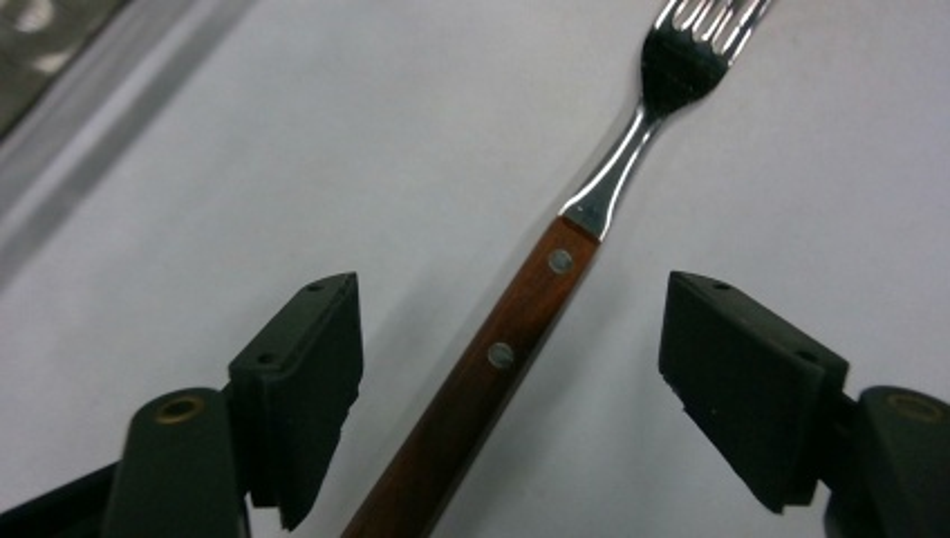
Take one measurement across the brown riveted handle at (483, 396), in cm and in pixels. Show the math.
Physical size: about 1.5 cm
Edges: (451, 374), (503, 409)
Size in pixels = sqrt((503 - 451)^2 + (409 - 374)^2) = 63 px
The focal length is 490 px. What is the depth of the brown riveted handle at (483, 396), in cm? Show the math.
Distance from the camera = focal length * physical size / size in pixels = 490 * 1.5 / 63 = 11.7 cm
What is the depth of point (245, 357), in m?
0.066
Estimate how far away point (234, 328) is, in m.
0.122
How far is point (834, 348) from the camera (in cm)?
12.7
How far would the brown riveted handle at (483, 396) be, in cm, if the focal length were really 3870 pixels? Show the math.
Distance from the camera = focal length * physical size / size in pixels = 3870 * 1.5 / 63 = 92.1 cm
